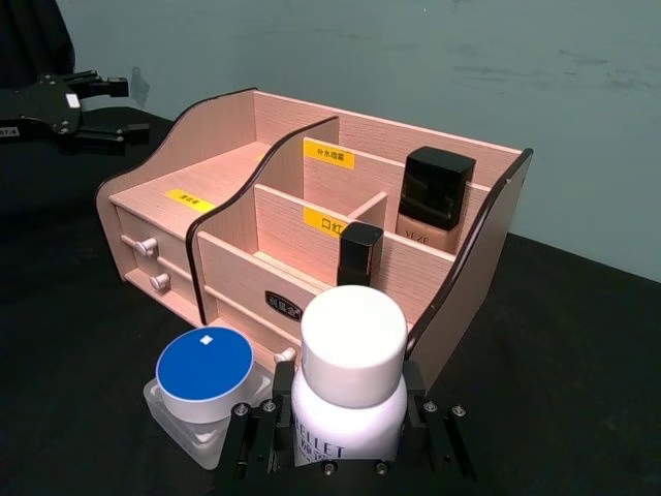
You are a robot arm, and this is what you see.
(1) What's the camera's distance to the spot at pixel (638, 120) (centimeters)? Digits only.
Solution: 35.5
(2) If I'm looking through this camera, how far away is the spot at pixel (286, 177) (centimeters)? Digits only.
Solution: 33.2
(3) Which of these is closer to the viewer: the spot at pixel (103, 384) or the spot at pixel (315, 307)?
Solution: spot at pixel (315, 307)
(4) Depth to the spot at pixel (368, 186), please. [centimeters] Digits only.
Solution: 31.7
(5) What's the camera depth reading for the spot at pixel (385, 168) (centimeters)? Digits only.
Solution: 30.0
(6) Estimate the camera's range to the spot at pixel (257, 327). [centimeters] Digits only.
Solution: 28.6
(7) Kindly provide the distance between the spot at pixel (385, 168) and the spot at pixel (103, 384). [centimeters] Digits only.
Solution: 25.0
